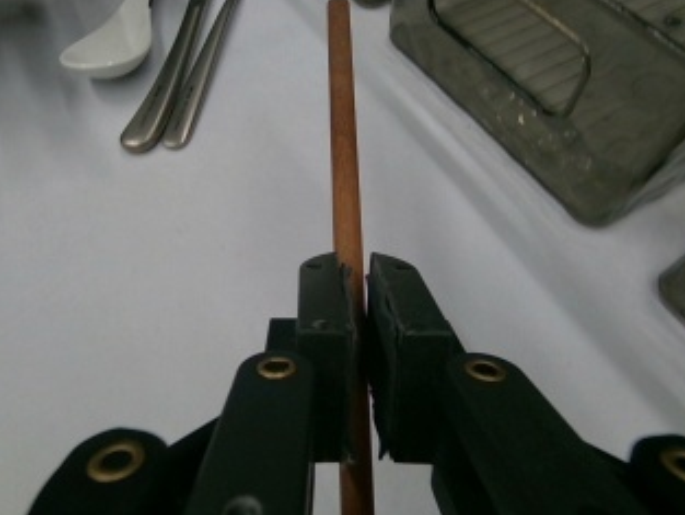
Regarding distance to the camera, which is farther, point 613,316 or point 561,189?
point 561,189

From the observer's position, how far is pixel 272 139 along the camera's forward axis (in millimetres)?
223

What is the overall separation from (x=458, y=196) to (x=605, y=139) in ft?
0.184

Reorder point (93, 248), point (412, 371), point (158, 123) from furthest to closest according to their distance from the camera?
point (158, 123) > point (93, 248) > point (412, 371)

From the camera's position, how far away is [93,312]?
179mm

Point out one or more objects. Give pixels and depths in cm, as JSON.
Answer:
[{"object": "brown wooden stick", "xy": [342, 158], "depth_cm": 10.7}, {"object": "metal fork", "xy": [176, 79], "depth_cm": 23.8}, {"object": "white ceramic spoon", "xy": [112, 42], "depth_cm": 24.6}]

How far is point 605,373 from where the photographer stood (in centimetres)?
16.6

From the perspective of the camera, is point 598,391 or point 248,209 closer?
point 598,391

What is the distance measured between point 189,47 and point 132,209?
105 mm

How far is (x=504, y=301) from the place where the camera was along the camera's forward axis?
0.180 meters

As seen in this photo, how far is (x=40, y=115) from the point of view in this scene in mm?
234

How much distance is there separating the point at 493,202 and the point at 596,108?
0.051 m

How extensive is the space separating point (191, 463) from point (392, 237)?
0.468 ft

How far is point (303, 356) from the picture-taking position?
0.073m

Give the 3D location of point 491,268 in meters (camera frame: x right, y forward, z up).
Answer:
(0.056, 0.186, -0.004)

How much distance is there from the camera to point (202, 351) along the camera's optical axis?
0.170 metres

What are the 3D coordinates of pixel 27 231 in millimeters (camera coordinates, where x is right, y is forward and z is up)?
(-139, 198, 12)

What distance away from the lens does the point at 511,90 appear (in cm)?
19.6
